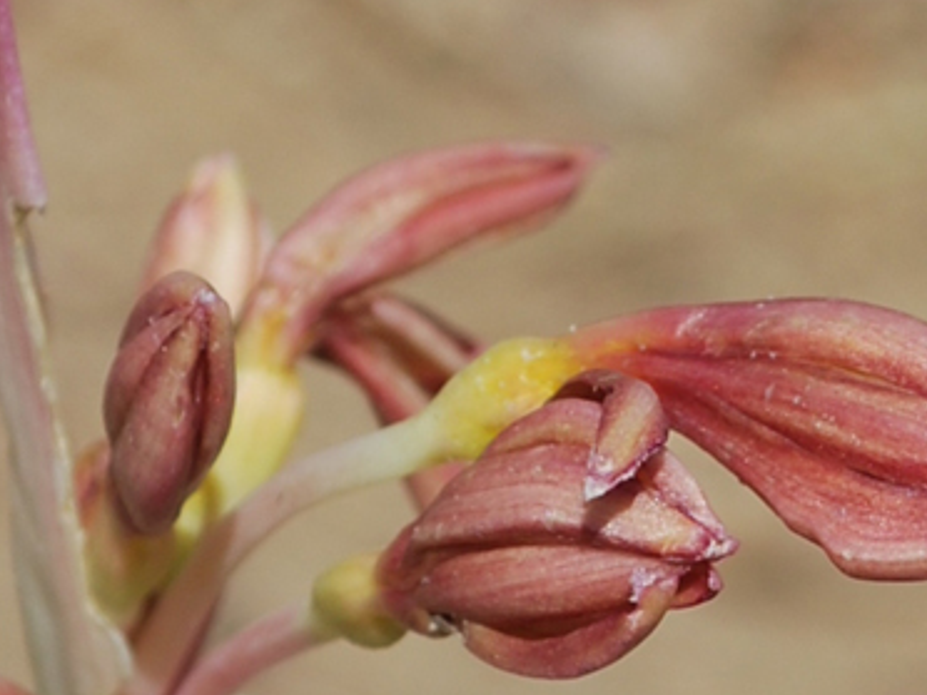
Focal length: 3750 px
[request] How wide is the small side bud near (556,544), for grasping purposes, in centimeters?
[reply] I'd estimate 1.6 cm.
